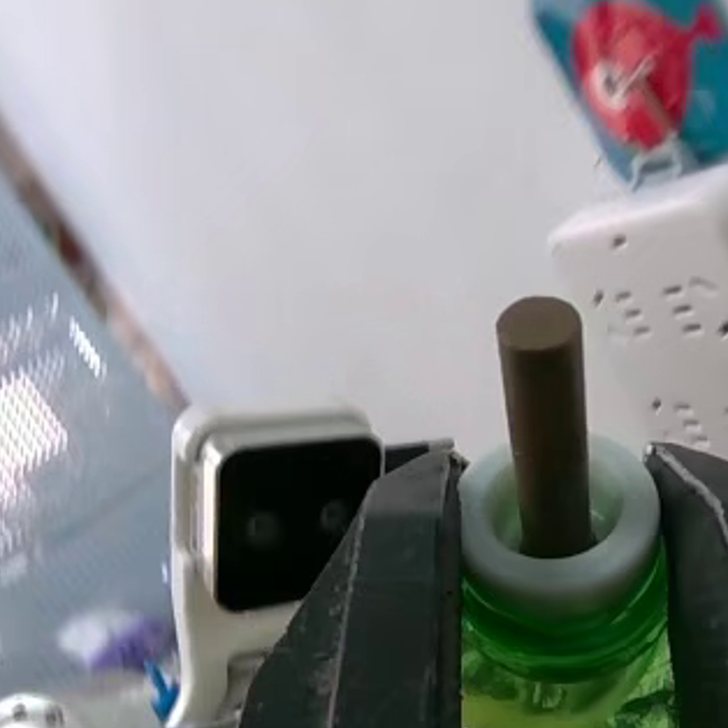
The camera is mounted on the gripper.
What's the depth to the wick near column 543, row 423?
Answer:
Estimated at 0.082 meters.
